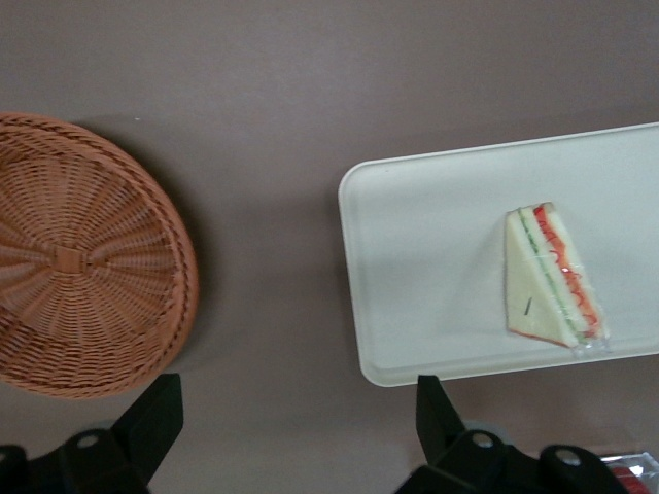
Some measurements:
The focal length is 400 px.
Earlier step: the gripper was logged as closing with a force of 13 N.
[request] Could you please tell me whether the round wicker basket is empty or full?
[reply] It is empty.
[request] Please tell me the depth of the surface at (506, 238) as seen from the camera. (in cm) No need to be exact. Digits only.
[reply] 43
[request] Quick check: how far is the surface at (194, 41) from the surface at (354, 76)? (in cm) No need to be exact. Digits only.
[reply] 16
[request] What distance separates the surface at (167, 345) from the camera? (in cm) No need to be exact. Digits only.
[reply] 41
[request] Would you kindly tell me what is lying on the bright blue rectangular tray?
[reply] The tray is white, not blue; a wrapped sandwich is on it.
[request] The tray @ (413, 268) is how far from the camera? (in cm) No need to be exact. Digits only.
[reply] 44
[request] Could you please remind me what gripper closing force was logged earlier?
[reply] 13 N
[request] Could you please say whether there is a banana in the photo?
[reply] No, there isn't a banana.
